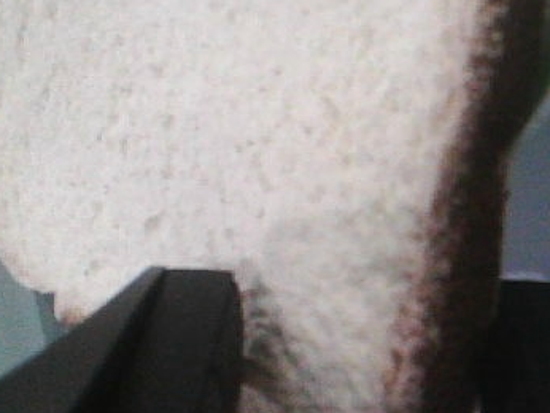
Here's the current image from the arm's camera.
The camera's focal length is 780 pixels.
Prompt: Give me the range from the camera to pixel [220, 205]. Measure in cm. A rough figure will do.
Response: 13 centimeters from the camera.

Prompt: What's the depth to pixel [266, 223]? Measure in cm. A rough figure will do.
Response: Maybe 12 centimeters.

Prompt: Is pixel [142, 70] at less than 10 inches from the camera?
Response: Yes.

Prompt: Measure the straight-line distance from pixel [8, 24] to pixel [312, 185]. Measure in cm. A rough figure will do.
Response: Roughly 11 centimeters in a straight line.

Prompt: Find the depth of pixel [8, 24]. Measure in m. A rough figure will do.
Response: Approximately 0.19 meters.

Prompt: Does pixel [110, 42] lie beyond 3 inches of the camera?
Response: Yes.

